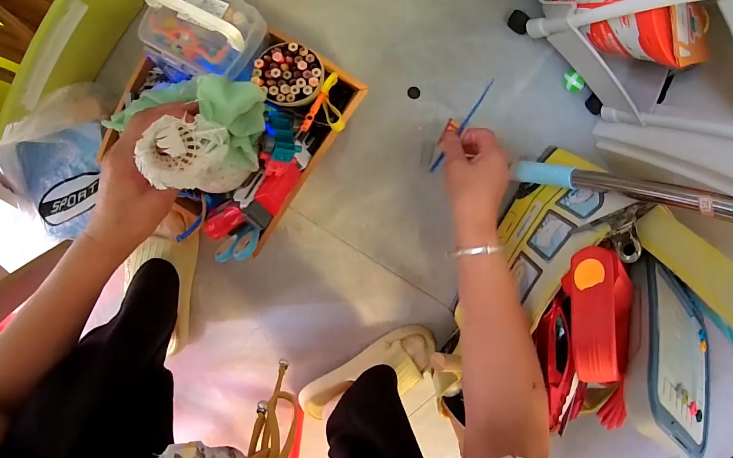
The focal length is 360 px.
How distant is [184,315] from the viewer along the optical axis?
465 mm

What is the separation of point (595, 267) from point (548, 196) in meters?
0.166

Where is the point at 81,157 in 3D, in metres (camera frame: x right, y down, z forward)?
(-0.353, -0.093, 0.342)

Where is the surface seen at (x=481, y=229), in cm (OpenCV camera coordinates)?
(10.6, 0.0, 32.3)

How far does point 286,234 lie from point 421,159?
7.99 inches

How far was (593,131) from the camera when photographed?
1.581ft

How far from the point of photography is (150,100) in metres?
0.266

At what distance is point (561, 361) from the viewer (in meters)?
0.330

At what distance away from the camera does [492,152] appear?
1.151 feet

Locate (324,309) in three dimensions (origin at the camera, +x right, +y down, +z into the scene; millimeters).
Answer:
(-62, 118, 523)

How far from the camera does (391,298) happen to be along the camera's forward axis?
527mm

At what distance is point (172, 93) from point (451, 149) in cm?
27.9

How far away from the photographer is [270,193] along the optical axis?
12.76 inches

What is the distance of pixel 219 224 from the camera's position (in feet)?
1.142

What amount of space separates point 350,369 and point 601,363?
39.2cm

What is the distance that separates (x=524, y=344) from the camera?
0.288 metres

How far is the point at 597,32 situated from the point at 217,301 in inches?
24.81

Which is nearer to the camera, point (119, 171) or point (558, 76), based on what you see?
point (119, 171)

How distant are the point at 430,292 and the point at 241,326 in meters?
0.293
